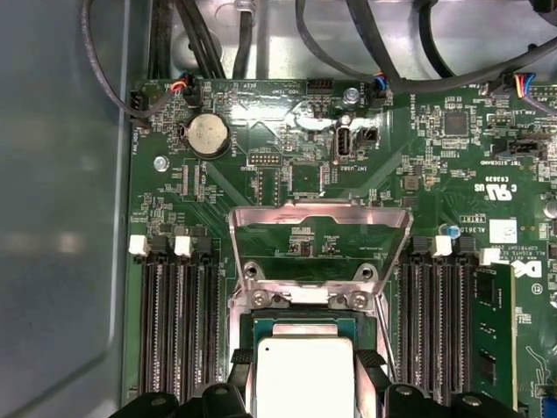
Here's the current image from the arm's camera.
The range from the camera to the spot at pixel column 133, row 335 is 0.166 m.
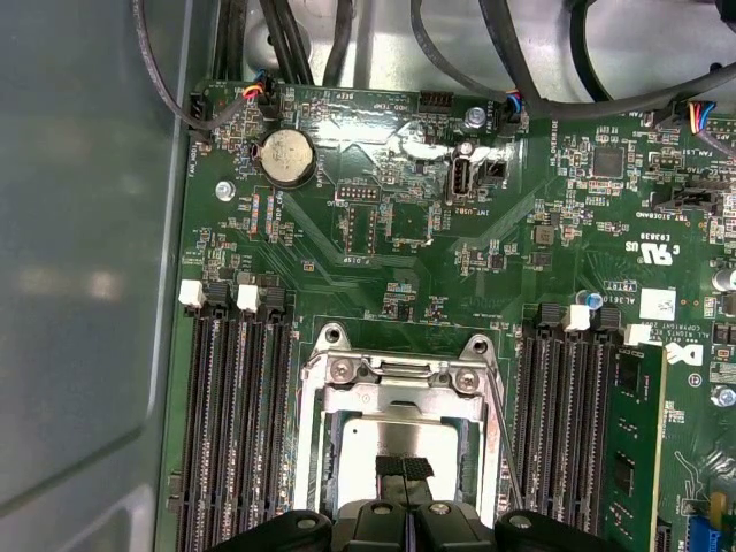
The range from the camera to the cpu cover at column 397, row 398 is 0.167 m.
